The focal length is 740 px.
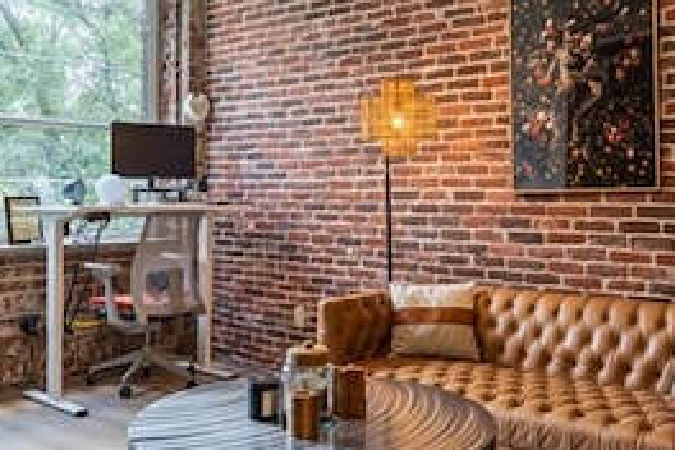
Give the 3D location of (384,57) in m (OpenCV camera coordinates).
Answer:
(0.29, -1.00, 4.41)

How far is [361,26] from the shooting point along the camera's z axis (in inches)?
178

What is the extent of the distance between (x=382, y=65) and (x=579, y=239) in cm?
160

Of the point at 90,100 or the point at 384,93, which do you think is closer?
the point at 384,93

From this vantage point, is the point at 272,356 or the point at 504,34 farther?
the point at 272,356

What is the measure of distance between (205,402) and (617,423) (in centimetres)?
147

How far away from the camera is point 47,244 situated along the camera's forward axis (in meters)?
4.48

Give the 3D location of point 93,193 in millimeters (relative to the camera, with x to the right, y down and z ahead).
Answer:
(-1730, -231, 5291)

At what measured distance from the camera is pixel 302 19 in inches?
191

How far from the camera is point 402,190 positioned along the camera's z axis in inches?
170

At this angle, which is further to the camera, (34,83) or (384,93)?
(34,83)

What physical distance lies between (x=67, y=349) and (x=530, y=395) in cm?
323

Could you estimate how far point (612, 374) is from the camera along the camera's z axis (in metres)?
3.21

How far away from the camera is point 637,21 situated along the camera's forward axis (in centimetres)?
337

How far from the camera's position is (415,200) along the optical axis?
168 inches

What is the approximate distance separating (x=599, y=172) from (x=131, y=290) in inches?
109

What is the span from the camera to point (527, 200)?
12.4ft

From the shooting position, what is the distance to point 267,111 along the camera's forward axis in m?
5.11

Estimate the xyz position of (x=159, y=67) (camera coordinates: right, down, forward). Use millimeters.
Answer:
(-1355, -1208, 5677)

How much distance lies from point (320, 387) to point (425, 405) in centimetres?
42

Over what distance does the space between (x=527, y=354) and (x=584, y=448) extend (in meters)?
0.84
